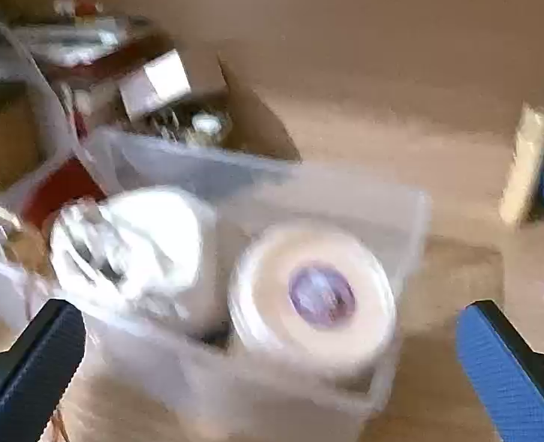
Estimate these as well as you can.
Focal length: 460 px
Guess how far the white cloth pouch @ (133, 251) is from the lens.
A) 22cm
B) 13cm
A)
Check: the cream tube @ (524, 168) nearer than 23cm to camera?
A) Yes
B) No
B)
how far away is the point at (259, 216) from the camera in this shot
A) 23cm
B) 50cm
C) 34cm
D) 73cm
C)
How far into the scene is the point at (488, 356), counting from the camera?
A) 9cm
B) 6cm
A)
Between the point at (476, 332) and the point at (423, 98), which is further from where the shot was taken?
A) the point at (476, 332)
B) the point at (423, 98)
B)
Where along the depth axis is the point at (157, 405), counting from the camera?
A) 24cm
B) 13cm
A)
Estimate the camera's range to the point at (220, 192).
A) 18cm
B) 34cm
B)
